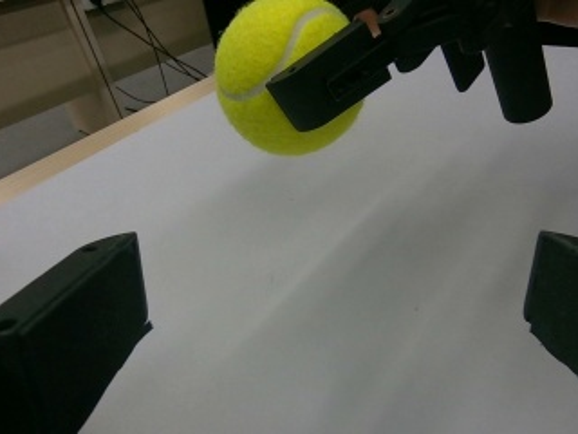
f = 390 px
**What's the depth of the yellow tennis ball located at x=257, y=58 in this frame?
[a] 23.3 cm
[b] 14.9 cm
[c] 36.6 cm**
[b] 14.9 cm

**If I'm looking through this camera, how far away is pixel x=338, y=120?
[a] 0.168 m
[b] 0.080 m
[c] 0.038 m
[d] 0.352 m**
[a] 0.168 m

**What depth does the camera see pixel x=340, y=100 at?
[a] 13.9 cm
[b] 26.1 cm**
[a] 13.9 cm

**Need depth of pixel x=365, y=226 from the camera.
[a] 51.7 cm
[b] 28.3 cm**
[b] 28.3 cm

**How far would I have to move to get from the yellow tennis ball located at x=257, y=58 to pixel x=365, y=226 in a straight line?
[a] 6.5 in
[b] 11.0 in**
[a] 6.5 in

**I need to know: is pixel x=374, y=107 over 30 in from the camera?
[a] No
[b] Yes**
[a] No

